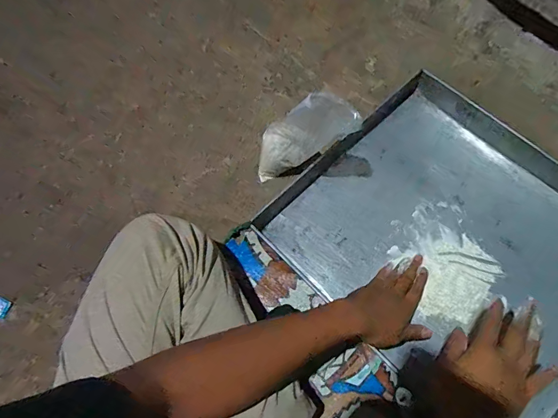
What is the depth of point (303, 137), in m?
0.559
